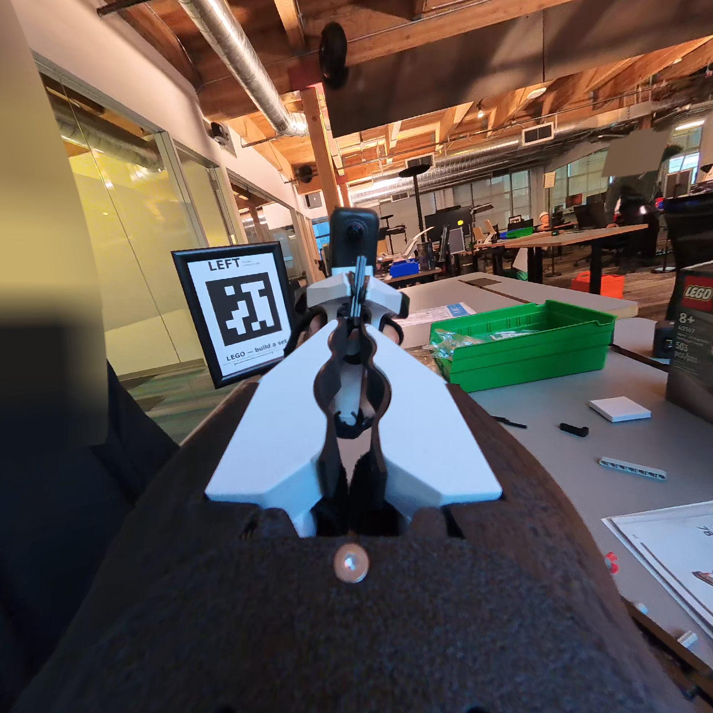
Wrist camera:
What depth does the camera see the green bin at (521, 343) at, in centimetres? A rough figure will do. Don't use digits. fifty-four centimetres
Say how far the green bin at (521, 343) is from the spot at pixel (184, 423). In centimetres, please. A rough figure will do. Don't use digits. two hundred sixty-three centimetres
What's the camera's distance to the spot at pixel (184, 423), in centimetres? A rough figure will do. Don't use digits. two hundred forty-five centimetres
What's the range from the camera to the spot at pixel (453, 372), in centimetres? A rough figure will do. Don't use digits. fifty-six centimetres
